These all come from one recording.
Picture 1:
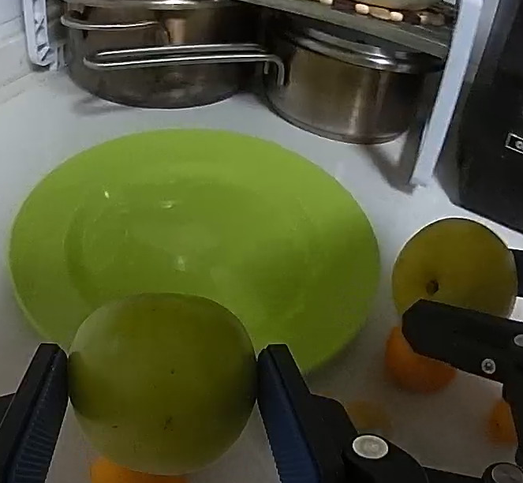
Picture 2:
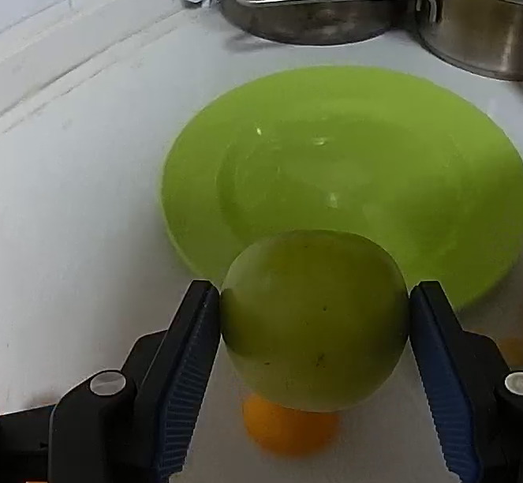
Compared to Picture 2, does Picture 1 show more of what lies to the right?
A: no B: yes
B
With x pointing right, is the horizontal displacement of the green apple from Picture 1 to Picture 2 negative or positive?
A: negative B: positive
B
